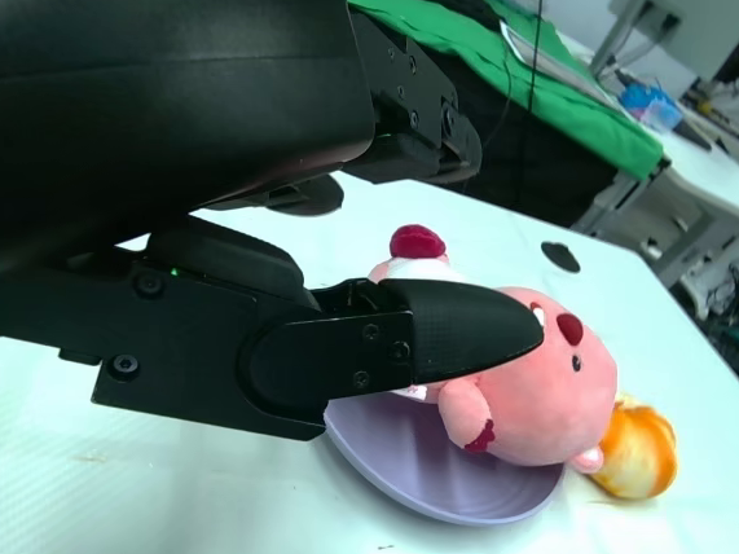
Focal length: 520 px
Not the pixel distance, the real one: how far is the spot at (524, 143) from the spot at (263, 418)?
Roughly 92.0 centimeters.
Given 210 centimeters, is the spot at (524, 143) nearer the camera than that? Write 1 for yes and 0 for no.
1
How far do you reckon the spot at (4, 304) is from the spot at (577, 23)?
Roughly 217.2 centimeters.
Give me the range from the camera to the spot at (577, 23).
Roughly 185.6 centimeters.
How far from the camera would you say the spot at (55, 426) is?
Roughly 25.9 centimeters.
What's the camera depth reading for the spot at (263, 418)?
Roughly 9.2 centimeters.
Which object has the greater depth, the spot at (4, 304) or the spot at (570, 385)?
The spot at (570, 385).
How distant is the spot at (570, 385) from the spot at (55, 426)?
Roughly 28.2 centimeters.
